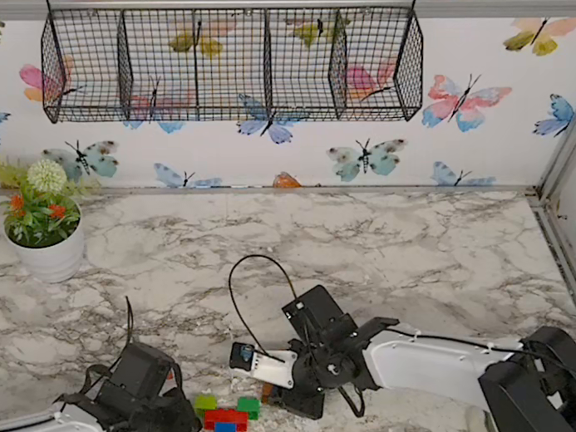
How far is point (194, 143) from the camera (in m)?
1.199
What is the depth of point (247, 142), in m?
1.192
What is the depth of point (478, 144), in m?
1.172
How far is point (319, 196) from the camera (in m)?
1.238
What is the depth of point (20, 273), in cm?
111.0
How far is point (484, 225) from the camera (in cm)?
118.8
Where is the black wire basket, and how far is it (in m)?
(241, 50), 0.990 m
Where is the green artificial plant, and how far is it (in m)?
(41, 208), 0.988 m
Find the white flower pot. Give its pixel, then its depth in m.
(51, 262), 1.046 m
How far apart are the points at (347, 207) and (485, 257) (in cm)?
26.5
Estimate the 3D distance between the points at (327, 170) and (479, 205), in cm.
29.9
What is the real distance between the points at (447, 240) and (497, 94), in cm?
27.3
